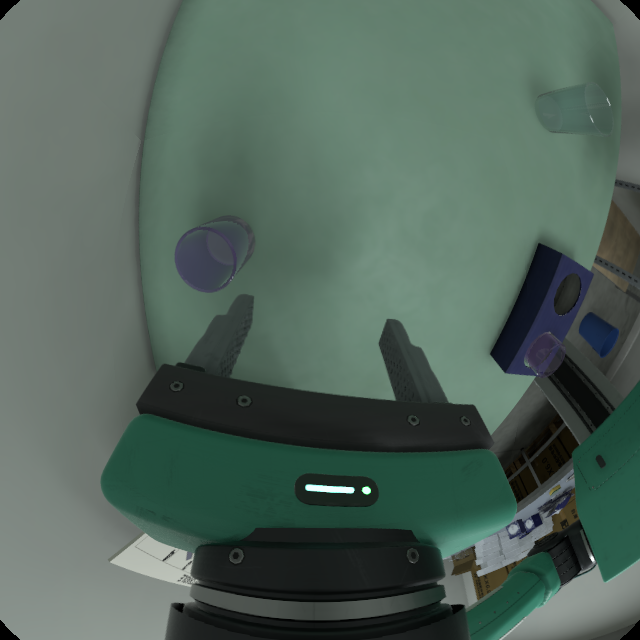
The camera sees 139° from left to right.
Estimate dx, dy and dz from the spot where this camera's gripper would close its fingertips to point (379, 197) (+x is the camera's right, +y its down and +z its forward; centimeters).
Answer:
(5.7, -11.6, 6.2)

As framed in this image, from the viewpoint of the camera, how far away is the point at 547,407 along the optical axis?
1.672 meters

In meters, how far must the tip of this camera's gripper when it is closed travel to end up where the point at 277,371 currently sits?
0.184

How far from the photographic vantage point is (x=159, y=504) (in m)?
0.038

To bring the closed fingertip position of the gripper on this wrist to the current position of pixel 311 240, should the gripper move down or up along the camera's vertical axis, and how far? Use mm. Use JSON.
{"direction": "up", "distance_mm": 77}

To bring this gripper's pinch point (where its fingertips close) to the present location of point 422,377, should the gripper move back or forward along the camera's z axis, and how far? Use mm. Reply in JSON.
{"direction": "back", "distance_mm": 51}

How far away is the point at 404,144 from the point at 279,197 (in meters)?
0.129

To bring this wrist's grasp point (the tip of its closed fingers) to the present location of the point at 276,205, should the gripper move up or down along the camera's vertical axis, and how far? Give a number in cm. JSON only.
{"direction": "up", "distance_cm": 10.8}

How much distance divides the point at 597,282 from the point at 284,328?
211.2 centimetres

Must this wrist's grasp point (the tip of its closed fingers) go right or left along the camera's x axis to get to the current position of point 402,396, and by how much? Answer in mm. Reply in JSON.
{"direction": "right", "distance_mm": 40}

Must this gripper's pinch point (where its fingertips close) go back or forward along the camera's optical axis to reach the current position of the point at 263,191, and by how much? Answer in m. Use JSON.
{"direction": "forward", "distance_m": 0.059}

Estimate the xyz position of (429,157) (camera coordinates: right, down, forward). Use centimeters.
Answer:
(10.5, -15.5, 20.5)

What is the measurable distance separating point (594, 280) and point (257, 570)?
84.77 inches

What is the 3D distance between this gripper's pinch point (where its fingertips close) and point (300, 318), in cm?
12.8

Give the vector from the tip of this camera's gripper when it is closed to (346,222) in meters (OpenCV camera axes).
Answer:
(0.026, -0.093, 0.075)

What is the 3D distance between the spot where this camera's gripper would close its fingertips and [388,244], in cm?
13.3

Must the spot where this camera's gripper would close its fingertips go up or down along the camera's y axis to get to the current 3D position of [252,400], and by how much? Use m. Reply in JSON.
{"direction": "down", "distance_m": 0.022}

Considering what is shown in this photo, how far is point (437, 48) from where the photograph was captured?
0.142 m

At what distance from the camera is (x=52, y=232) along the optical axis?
11.8cm

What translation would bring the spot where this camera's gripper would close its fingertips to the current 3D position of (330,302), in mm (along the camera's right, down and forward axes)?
(12, -19, 117)
